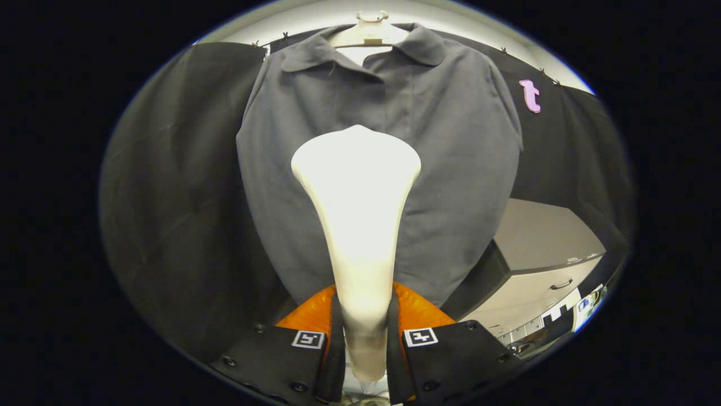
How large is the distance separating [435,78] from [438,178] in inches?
6.61

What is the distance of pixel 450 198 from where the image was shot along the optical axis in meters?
0.23

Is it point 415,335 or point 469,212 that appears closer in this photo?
point 415,335

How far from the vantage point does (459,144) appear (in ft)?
0.68

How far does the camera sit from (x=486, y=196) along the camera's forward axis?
230mm

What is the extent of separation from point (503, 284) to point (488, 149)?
304 millimetres

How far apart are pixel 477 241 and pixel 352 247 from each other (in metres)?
0.25

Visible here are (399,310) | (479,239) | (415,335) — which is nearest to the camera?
(415,335)

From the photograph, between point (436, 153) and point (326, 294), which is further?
point (436, 153)

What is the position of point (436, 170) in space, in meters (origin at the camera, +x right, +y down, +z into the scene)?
(0.090, -0.052, 0.216)

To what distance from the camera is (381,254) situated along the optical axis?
0.11 m

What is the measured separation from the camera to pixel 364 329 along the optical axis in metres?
0.10

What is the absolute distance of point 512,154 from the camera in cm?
20.9

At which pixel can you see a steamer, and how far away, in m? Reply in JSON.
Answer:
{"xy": [357, 192], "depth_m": 0.116}

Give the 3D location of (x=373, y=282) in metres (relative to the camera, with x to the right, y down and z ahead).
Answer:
(0.005, 0.055, 0.105)

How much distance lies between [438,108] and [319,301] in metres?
0.27

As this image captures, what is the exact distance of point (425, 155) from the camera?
20.8 centimetres

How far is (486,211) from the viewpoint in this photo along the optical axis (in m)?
0.24
